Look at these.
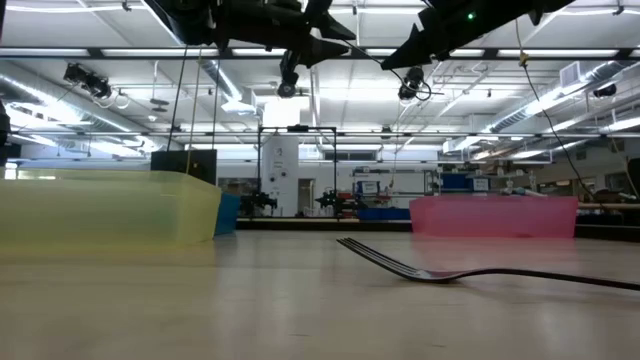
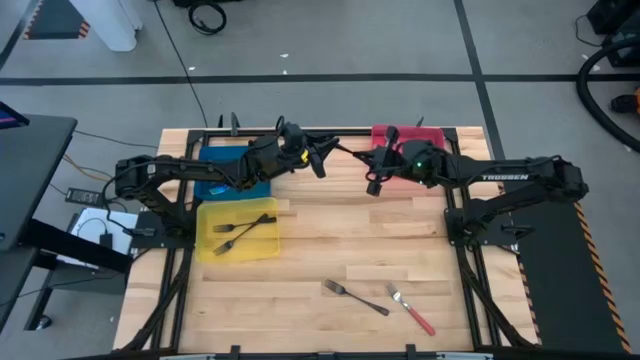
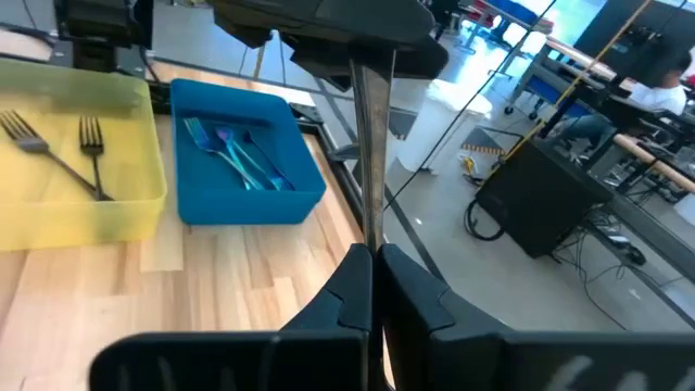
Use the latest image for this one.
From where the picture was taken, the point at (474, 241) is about seven feet away.
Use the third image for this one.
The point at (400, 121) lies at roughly ten feet from the camera.
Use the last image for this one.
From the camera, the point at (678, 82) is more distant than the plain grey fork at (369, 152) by six feet.
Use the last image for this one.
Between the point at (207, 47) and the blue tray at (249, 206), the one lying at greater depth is the point at (207, 47).
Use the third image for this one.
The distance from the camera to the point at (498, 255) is seven feet.
